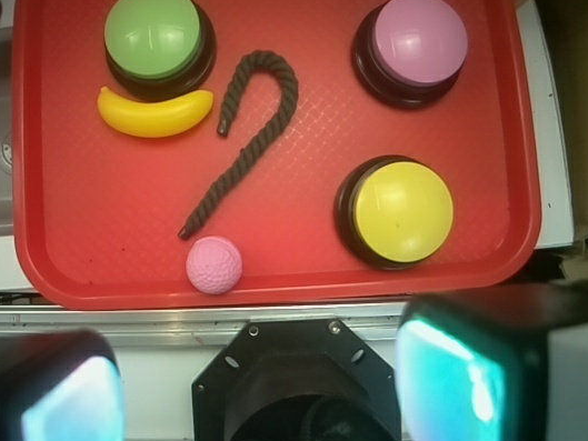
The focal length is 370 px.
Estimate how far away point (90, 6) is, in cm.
29.3
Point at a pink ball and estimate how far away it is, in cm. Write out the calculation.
Position in the image: (215, 263)
Edge pixels: (213, 236), (213, 294)
Span in pixels = 294 - 236 = 58 px
True span ≈ 4.2 cm
Distance from the camera = focal length * true span / span in pixels = 370 * 4.2 / 58 = 26.8 cm
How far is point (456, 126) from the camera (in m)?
0.299
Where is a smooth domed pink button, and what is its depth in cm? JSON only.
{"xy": [419, 39], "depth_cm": 26.7}
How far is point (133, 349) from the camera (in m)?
0.284
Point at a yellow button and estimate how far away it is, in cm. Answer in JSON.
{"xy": [404, 211], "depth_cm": 25.9}
